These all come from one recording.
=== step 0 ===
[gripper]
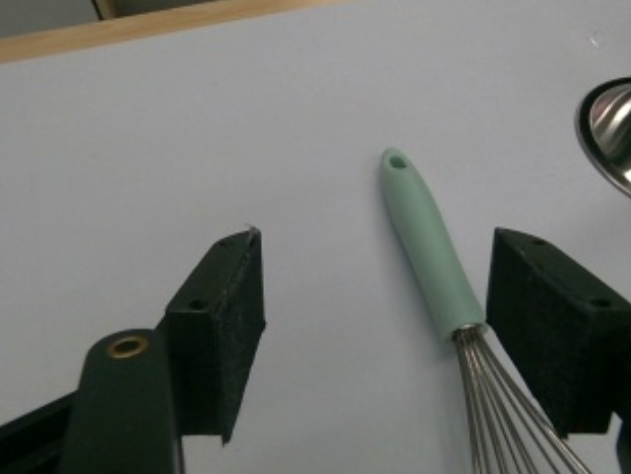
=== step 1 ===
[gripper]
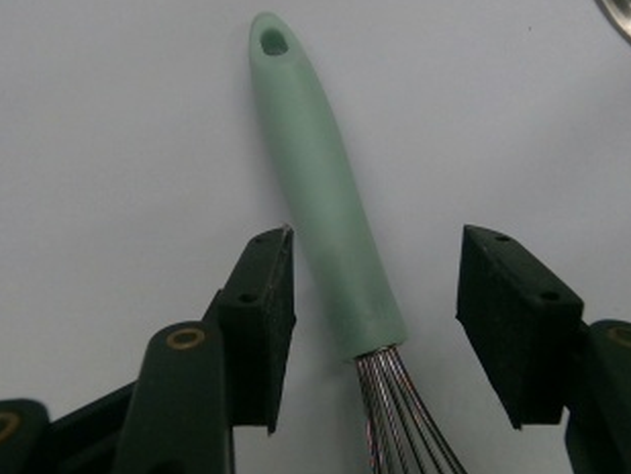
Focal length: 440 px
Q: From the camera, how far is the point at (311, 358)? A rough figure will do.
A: 15 centimetres
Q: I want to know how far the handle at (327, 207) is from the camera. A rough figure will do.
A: 14 centimetres
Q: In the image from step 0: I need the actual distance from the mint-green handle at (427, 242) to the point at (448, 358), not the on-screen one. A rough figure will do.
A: 6 centimetres
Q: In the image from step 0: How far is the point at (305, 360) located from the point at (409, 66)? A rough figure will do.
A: 24 centimetres
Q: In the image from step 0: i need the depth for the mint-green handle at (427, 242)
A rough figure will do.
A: 22 centimetres
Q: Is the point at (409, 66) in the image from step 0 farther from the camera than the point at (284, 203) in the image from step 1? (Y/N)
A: Y
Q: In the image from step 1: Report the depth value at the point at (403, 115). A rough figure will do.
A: 17 centimetres
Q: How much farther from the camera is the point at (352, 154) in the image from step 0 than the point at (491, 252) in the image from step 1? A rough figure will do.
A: 20 centimetres
